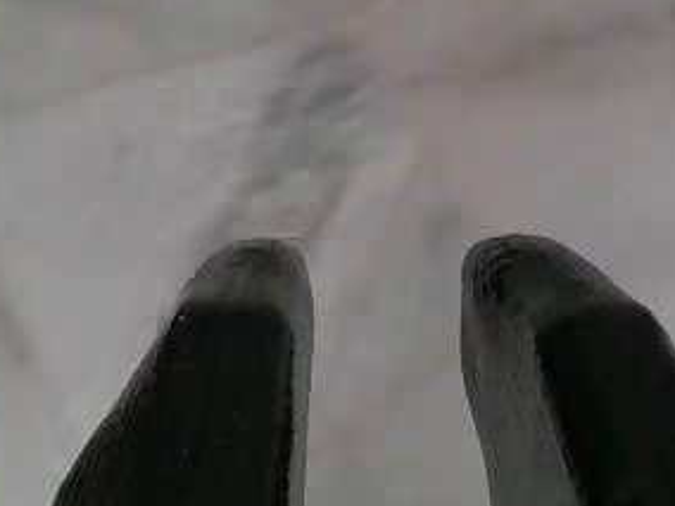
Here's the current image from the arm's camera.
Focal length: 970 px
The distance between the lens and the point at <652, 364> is 69 millimetres.
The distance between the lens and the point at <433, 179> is 698 millimetres.
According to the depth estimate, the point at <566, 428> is 66 millimetres from the camera.
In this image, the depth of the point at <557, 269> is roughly 84 millimetres.
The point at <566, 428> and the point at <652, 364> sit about 9 millimetres from each other.
